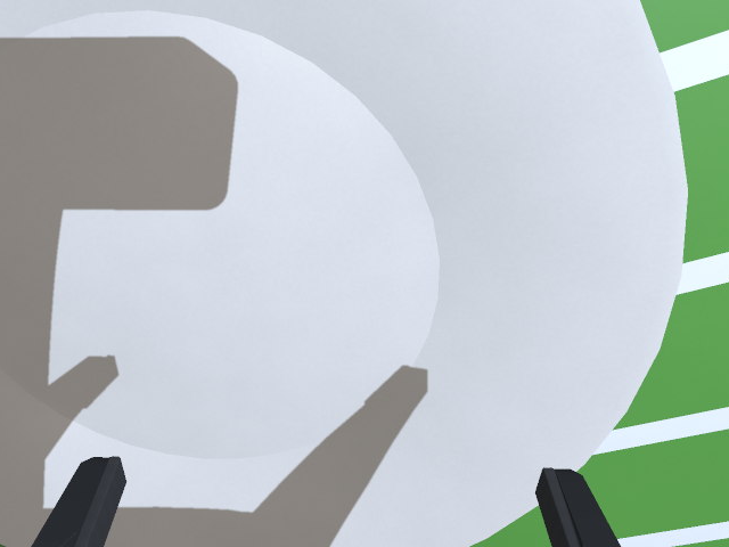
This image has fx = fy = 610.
Camera-to-plate located at (251, 258) range? Answer in cm.

14.1 centimetres.

Is the spot at (502, 432) less than 36 centimetres out from the lens?

Yes.

Give the depth of the spot at (268, 109) relative to the camera. Answer in cm.

12.2 centimetres.

What distance is there between the spot at (502, 432) and the plate located at (251, 258)? Answer in cm.

7.7 centimetres.

